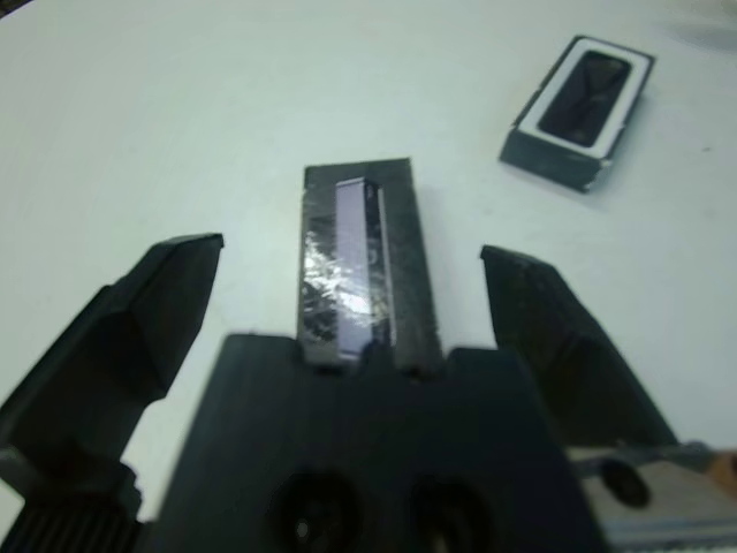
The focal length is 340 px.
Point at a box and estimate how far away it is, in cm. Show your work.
Pixel: (364, 279)
Edge pixels: (301, 275), (426, 264)
Apparent size = √((426 - 301)² + (275 - 264)²) = 125 px
Physical size ≈ 5.2 cm
Depth = focal length × physical size / apparent size = 340 × 5.2 / 125 = 14.1 cm
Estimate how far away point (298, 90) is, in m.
0.25
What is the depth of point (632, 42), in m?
0.24
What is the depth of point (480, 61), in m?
0.25
